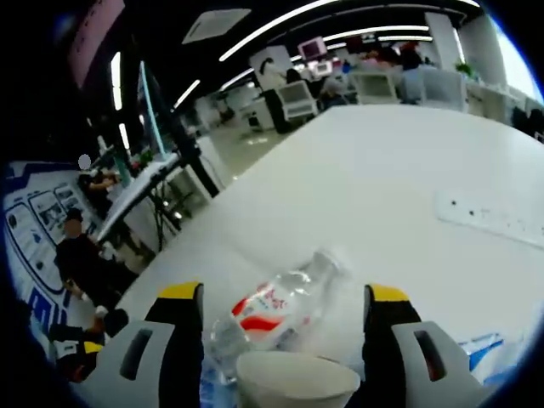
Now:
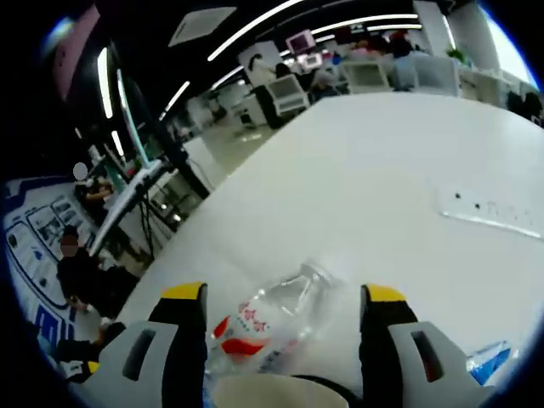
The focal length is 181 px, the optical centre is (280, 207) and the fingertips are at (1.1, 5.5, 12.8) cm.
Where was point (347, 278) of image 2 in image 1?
[353, 266]
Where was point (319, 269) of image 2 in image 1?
[330, 257]
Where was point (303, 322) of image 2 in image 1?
[315, 304]
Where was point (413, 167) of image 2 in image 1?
[414, 175]
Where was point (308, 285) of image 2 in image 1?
[320, 271]
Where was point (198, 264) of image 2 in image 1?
[210, 256]
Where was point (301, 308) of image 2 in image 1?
[313, 291]
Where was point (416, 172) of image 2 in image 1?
[417, 180]
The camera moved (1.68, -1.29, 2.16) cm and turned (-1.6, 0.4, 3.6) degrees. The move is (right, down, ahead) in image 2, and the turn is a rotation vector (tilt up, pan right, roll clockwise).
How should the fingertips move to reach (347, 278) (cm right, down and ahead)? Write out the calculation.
Match in image 1: (353, 266)
Lens distortion: too large to triangulate
Depth by eye ≈ 15.8 cm
Right of the camera ≈ 6.5 cm
Down from the camera ≈ 6.9 cm
Offset = (right, down, depth) - fingertips = (6.5, 6.9, 15.8) - (1.1, 5.5, 12.8) = (5.4, 1.4, 3.0) cm
Between the fingers? no
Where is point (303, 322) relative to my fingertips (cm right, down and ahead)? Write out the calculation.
Match in image 1: (315, 304)
Lens distortion: too large to triangulate
Depth by eye ≈ 14.4 cm
Right of the camera ≈ 2.1 cm
Down from the camera ≈ 10.8 cm
Offset = (right, down, depth) - fingertips = (2.1, 10.8, 14.4) - (1.1, 5.5, 12.8) = (1.0, 5.3, 1.6) cm
Between the fingers? no
